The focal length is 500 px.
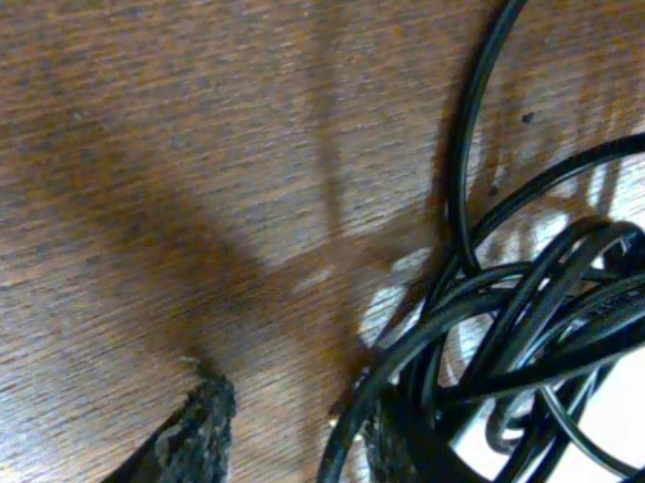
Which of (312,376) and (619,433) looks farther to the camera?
(619,433)

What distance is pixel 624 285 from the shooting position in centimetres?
9.6

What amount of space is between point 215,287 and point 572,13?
0.085 meters

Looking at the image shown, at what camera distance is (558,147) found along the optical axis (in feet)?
0.355

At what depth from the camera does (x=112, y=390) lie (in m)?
0.089

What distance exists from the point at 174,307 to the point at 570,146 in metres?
0.089

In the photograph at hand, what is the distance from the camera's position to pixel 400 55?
0.281ft

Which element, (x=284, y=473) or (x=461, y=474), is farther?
(x=284, y=473)

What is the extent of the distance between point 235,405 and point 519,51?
8.8cm

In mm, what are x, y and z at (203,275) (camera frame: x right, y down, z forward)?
(-21, 6, 87)

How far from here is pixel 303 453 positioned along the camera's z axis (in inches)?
4.51

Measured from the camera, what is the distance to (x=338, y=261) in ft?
0.319

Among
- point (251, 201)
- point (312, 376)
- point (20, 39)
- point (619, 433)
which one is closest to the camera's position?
point (20, 39)

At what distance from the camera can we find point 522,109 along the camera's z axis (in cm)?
10.1

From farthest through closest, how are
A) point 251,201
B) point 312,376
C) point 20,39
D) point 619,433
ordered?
point 619,433 > point 312,376 > point 251,201 > point 20,39

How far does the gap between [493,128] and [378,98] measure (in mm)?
27

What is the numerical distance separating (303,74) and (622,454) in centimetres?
17.5

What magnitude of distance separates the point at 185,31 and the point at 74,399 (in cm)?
6.5

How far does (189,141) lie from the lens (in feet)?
0.253

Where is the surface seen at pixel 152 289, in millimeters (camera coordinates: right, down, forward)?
(-29, 8, 84)

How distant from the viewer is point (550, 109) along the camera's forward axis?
103mm

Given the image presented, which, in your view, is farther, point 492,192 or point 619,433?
point 619,433

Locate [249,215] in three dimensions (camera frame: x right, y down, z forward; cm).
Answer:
(-1.3, -0.5, 8.6)
